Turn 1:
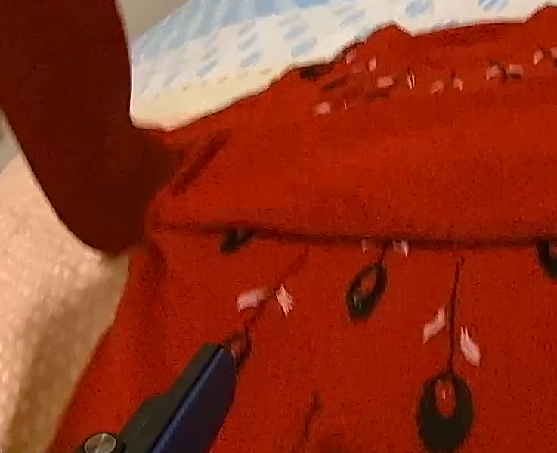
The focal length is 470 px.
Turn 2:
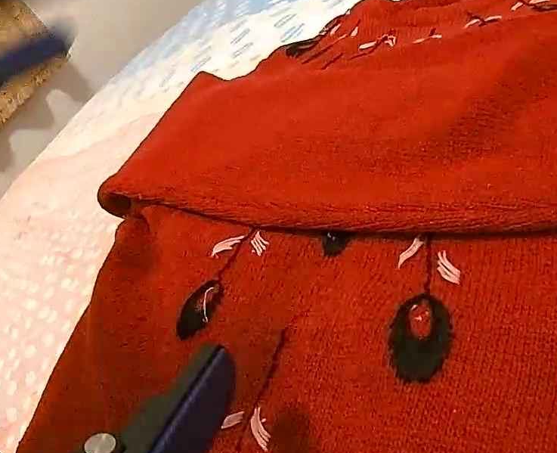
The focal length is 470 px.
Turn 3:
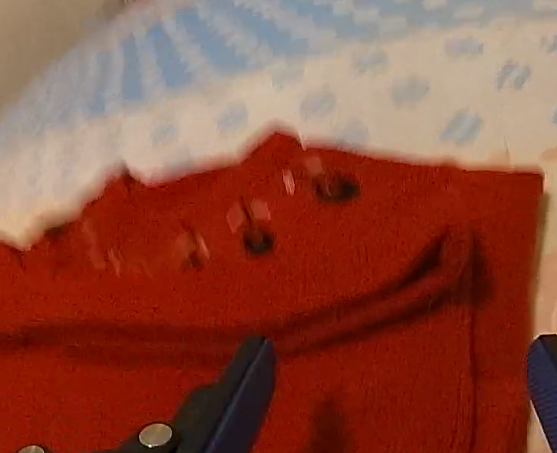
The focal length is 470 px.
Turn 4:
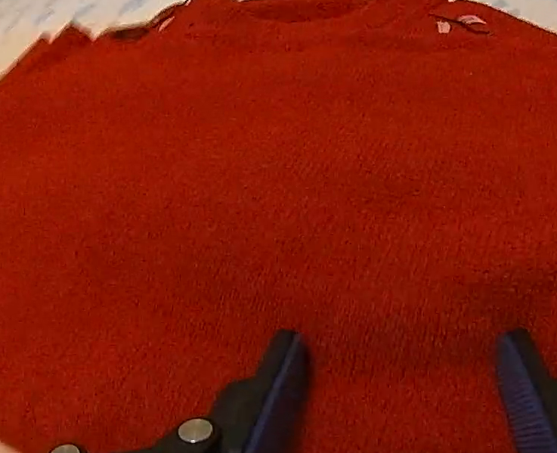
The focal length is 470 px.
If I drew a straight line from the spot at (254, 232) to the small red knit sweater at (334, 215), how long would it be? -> Roughly 1.0 inches.
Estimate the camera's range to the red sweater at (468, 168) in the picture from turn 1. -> It's 7.8 inches away.
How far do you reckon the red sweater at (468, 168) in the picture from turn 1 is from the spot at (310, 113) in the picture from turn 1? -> Just about 5.4 inches.
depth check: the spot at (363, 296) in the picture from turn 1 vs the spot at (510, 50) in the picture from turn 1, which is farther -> I think the spot at (510, 50) in the picture from turn 1.
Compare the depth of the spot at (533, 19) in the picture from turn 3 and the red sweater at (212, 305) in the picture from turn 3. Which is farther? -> Looks like the spot at (533, 19) in the picture from turn 3.
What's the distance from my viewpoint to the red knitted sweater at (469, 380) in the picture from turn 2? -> Roughly 4.2 inches.
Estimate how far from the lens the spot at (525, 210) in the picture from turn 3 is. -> Somewhere near 6.9 inches.
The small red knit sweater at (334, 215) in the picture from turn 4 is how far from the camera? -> Somewhere near 5.4 inches.
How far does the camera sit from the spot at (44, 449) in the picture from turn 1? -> Depth: 9.6 inches.
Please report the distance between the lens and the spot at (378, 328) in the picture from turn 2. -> It's 5.3 inches away.
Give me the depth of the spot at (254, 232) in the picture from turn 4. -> Close to 5.5 inches.
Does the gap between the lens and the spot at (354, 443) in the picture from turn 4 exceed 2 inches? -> Yes.
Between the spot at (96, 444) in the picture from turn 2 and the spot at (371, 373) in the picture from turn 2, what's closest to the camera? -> I'd say the spot at (96, 444) in the picture from turn 2.
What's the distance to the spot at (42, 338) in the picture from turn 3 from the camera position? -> Maybe 9.8 inches.
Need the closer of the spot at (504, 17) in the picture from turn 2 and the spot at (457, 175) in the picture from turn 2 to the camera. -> Pretty sure it's the spot at (457, 175) in the picture from turn 2.
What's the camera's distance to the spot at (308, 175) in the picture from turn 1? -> Looks like 9.7 inches.
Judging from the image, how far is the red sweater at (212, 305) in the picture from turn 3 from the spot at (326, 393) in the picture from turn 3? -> Approximately 3.0 inches.
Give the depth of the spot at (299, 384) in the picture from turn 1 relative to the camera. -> Looks like 6.9 inches.
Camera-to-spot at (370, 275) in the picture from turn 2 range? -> About 6.0 inches.
